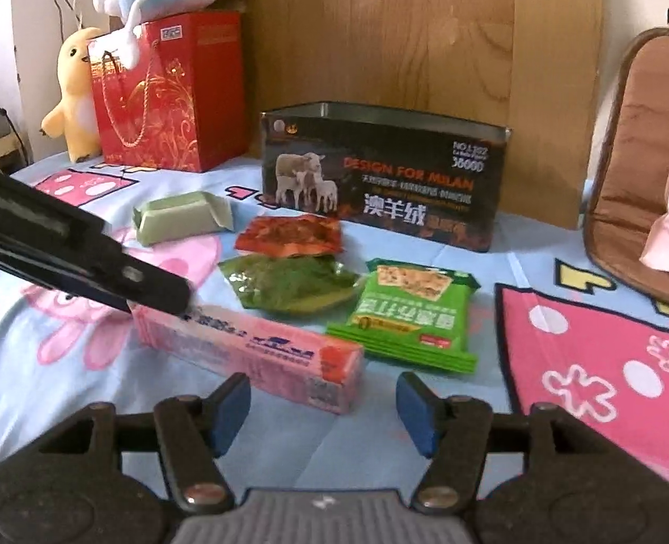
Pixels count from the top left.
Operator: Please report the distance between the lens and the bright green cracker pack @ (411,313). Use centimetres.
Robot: about 18.2 centimetres
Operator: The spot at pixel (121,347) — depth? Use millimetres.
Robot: about 181 millimetres
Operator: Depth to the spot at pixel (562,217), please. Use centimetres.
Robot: about 35.7 centimetres
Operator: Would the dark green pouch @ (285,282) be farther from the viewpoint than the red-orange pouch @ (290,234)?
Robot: no
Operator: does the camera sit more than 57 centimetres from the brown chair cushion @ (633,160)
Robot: no
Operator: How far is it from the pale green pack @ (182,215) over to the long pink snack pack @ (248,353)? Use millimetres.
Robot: about 176 millimetres
